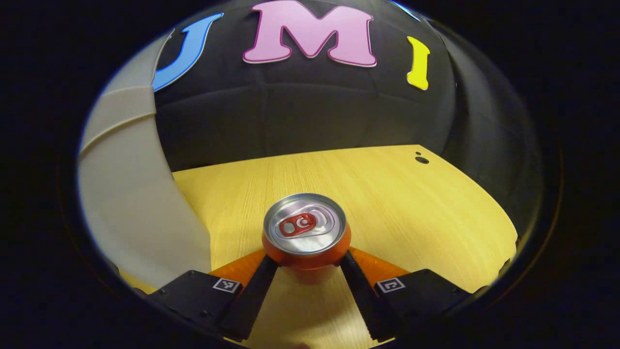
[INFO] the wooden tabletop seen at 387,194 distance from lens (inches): 13
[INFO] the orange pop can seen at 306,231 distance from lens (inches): 4
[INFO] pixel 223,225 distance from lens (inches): 10
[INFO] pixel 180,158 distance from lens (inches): 15
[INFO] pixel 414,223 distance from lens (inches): 10
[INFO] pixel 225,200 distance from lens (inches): 13
